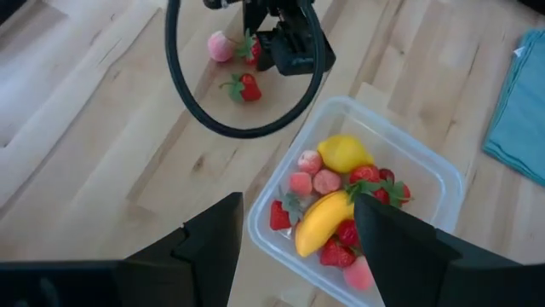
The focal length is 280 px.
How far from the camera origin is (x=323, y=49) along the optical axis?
0.733ft

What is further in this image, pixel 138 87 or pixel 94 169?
pixel 138 87

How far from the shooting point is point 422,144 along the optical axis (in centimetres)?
35.6

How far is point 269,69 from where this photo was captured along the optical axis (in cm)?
34.9

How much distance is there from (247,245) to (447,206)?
0.249 meters

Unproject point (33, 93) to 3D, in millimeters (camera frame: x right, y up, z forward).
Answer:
(-264, 69, 298)

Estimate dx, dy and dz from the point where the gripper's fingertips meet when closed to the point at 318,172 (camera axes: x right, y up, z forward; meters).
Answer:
(0.038, 0.001, 0.192)

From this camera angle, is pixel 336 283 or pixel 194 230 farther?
pixel 336 283

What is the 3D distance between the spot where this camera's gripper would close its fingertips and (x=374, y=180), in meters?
0.199

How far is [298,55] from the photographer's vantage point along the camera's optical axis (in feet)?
0.736

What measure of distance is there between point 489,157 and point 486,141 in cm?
2.2

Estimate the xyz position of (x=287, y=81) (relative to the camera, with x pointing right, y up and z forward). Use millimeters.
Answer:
(16, 94, 349)

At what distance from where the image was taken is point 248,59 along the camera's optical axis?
1.120ft

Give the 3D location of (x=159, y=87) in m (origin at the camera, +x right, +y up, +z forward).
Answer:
(-0.135, 0.080, 0.322)

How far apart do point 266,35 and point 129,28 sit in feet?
0.647

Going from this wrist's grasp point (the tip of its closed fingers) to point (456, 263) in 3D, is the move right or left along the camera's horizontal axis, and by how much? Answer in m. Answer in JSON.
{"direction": "right", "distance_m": 0.028}

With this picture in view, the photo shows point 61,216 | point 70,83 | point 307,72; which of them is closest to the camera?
point 307,72

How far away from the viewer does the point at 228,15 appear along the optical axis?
1.183 ft

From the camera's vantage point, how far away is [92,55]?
1.045 feet

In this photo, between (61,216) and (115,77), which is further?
(115,77)

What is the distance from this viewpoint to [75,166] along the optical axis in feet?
0.938

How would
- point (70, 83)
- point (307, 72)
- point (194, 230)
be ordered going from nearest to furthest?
point (194, 230) < point (307, 72) < point (70, 83)

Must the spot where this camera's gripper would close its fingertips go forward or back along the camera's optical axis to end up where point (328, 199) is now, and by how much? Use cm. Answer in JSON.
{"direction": "forward", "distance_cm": 17.8}

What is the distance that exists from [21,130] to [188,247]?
335 millimetres

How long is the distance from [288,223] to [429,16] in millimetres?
382

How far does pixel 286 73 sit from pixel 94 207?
0.233m

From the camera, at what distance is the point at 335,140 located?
0.303 m
